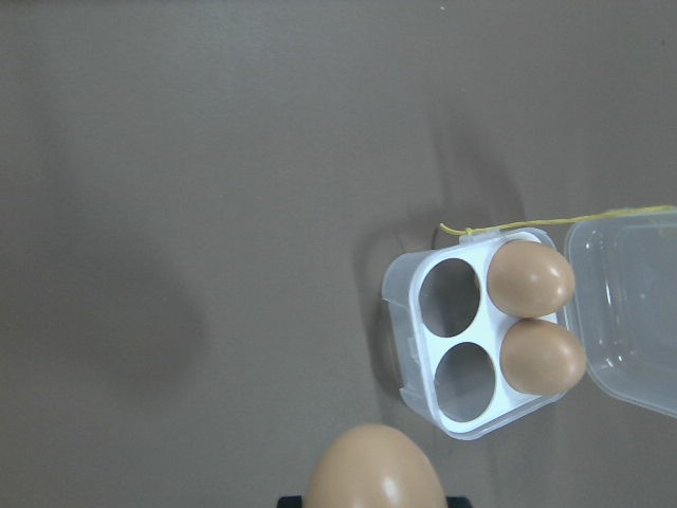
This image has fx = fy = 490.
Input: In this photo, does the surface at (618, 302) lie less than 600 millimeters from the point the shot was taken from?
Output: yes
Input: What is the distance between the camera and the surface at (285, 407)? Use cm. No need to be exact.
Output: about 25 centimeters
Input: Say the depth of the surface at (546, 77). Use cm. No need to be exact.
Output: about 33 centimeters
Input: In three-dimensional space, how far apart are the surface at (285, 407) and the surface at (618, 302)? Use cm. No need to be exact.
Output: about 20 centimeters
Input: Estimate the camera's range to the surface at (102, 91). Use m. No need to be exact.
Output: about 0.22 meters
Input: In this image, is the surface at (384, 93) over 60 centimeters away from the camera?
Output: no
